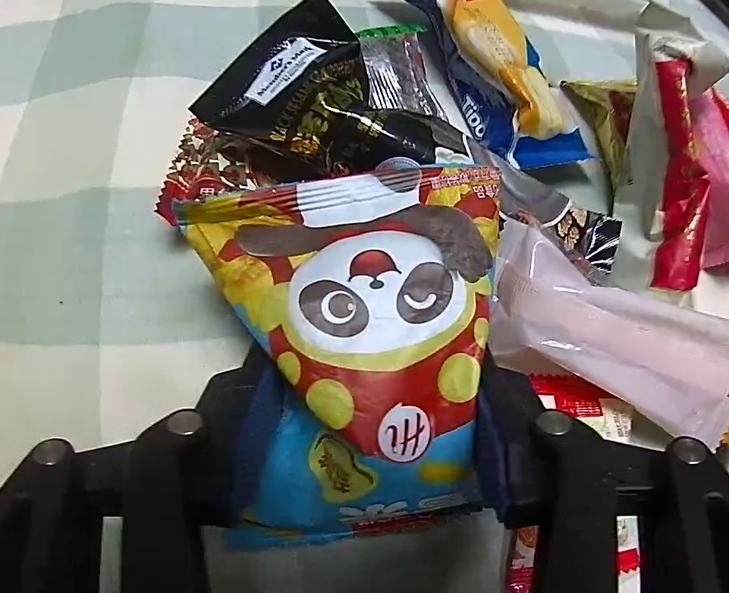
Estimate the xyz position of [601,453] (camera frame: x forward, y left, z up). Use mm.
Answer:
(71, -41, -29)

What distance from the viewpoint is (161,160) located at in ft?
0.553

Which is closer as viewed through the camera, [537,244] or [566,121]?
[537,244]

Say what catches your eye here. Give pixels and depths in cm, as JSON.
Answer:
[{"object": "blue packet", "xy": [489, 70], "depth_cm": 18.5}, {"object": "green-checked cloth", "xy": [26, 152], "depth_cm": 15.7}, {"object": "black packet", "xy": [291, 84], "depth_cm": 13.3}, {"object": "pale pink long packet", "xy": [609, 343], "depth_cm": 14.4}, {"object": "panda-print packet", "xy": [374, 306], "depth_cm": 10.1}]

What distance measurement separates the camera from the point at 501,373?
0.330 feet

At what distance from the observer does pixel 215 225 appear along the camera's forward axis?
10.9 centimetres

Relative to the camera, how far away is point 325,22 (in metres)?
0.138

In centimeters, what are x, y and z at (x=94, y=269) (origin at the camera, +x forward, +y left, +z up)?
(14.8, 9.7, 0.6)

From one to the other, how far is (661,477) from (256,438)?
7.7cm

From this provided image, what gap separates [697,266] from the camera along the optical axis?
0.156 meters

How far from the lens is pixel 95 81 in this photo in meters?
0.176

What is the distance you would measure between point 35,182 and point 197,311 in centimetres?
9.3

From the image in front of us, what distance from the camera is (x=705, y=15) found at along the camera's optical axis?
345 mm

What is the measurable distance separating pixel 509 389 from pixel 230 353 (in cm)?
9.1

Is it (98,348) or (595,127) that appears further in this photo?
(595,127)

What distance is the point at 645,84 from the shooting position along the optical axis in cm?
16.3

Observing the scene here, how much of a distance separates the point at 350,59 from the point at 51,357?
0.479 ft

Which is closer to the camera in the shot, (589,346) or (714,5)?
(589,346)
